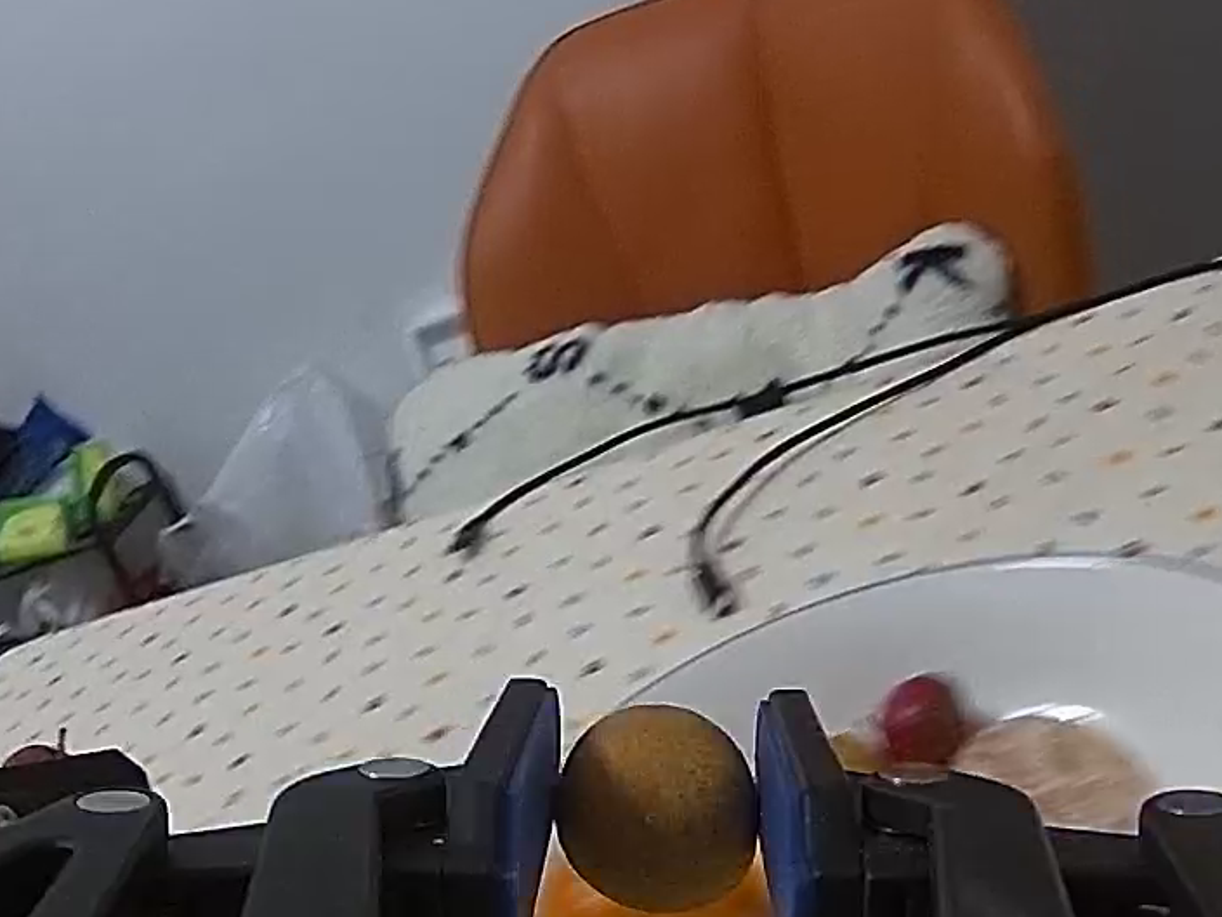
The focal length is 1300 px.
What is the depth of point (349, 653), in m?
0.488
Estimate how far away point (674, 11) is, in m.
0.934
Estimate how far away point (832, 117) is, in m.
0.858
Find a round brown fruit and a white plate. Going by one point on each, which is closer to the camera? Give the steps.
Round brown fruit: at (651, 804), depth: about 12.1 cm
White plate: at (1221, 679), depth: about 25.6 cm
Depths: 12.1 < 25.6
Answer: round brown fruit
